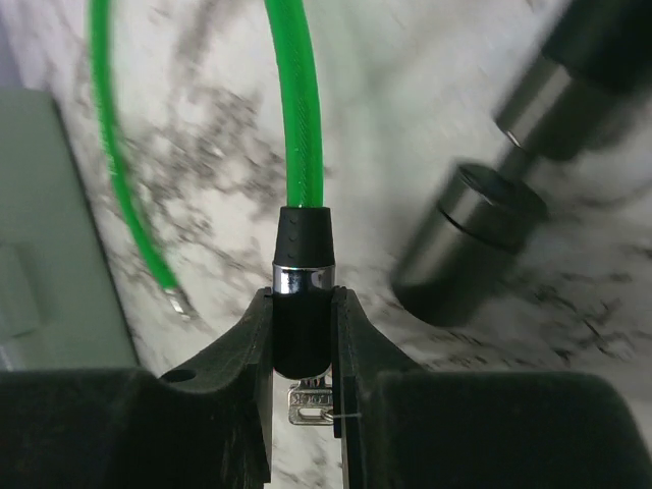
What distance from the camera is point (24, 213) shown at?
40.9 cm

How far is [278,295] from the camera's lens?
0.130 meters

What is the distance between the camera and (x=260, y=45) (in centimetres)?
17.9

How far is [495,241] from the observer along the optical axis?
96 mm

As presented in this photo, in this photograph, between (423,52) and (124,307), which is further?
(124,307)

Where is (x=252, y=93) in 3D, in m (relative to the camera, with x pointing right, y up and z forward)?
(-0.037, 0.075, 0.192)

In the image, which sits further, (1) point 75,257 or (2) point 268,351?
(1) point 75,257

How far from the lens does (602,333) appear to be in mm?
112

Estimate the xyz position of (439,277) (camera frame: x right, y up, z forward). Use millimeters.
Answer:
(29, -8, 106)

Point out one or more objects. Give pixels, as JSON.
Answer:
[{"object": "green cable", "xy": [303, 112]}]

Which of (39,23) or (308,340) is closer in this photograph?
(308,340)

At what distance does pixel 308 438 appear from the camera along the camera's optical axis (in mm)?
250

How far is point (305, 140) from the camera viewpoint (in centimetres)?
12.9

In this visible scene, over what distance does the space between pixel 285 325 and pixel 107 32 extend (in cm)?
29.3

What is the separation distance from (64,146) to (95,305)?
183 mm

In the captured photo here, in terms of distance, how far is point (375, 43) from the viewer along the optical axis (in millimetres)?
137

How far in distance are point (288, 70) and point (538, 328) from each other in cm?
11.5

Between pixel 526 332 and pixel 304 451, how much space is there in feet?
0.611
